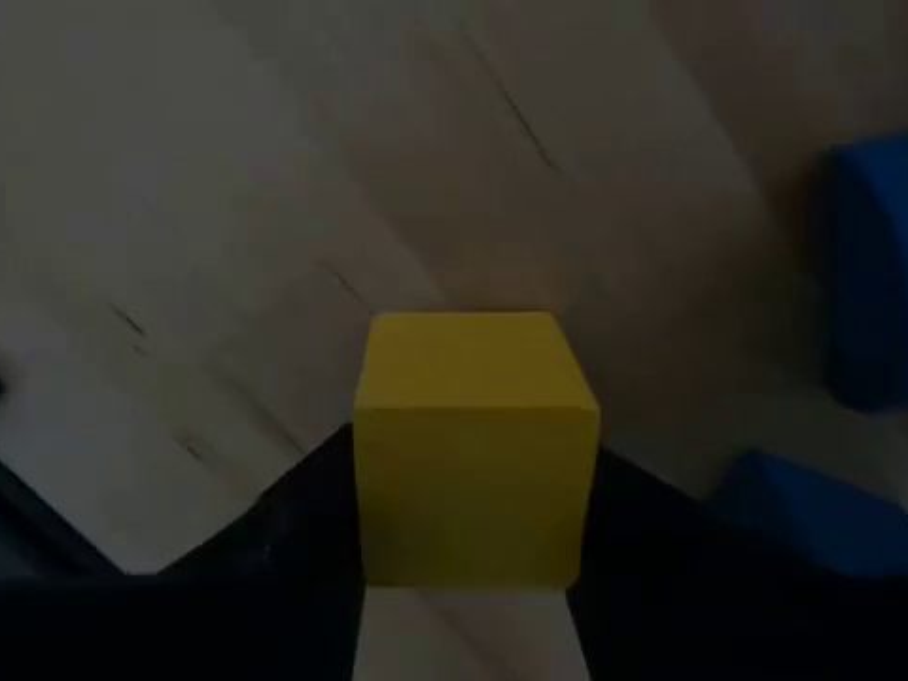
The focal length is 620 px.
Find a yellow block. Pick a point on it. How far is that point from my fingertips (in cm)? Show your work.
Where the fingertips would meet: at (465, 451), depth: about 10.9 cm
Yellow block: at (477, 415), depth: about 8.0 cm
Ahead = object depth - fingertip depth = 8.0 - 10.9 = -2.9 cm
Right of the fingertips: about -0.1 cm
Down from the fingertips: about -1.0 cm
Straight-line distance = sqrt(ahead^2 + right^2 + down^2) = sqrt((-2.9)^2 + (-0.1)^2 + (-1.0)^2) = 3.1 cm
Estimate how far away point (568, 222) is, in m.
0.096
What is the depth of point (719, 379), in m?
0.103
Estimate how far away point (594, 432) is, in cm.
7.9
